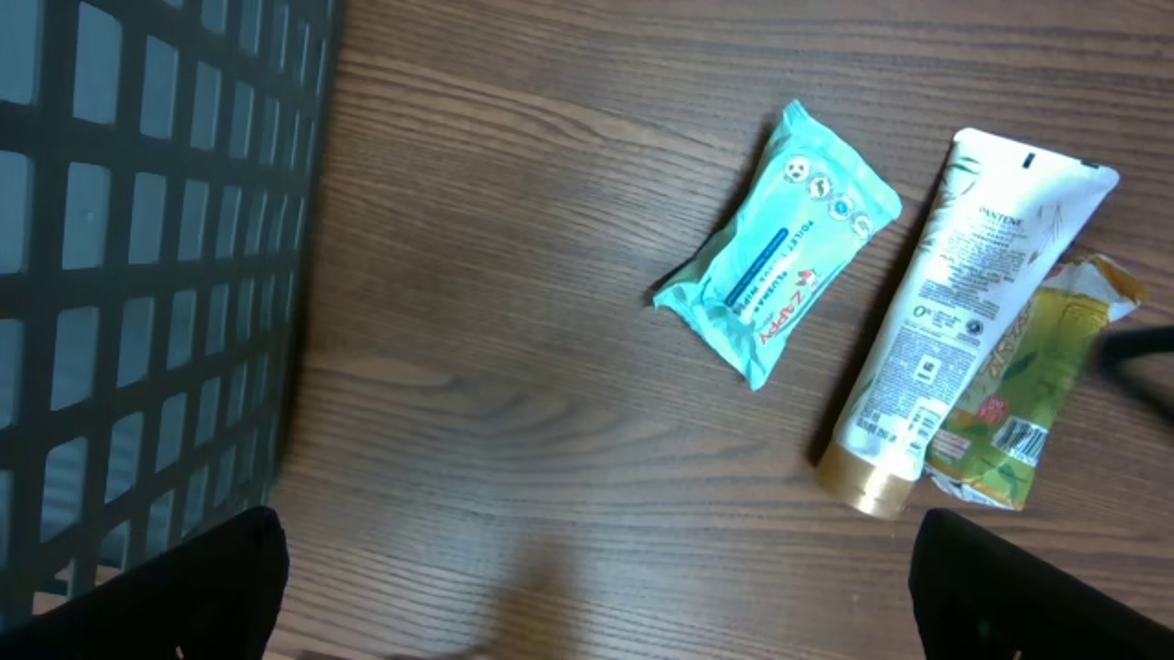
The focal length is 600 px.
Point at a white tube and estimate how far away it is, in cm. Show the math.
Location: (1020, 193)
Endpoints: (822, 483), (1042, 149)
Apparent size = sqrt((1042 - 822)^2 + (483 - 149)^2) = 400 px
Real size ≈ 21.1 cm
Depth = focal length * real size / apparent size = 600 * 21.1 / 400 = 31.6 cm
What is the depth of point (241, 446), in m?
0.27
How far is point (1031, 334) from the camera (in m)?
0.30
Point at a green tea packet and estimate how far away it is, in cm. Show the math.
Location: (993, 437)
Endpoints: (963, 499), (1101, 257)
Apparent size = sqrt((1101 - 963)^2 + (499 - 257)^2) = 279 px
Real size ≈ 13.9 cm
Depth = focal length * real size / apparent size = 600 * 13.9 / 279 = 29.9 cm
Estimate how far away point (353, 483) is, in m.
0.36
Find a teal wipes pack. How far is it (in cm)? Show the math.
Location: (820, 202)
Endpoints: (702, 336), (852, 149)
Apparent size = sqrt((852 - 702)^2 + (336 - 149)^2) = 240 px
Real size ≈ 12.4 cm
Depth = focal length * real size / apparent size = 600 * 12.4 / 240 = 31.0 cm
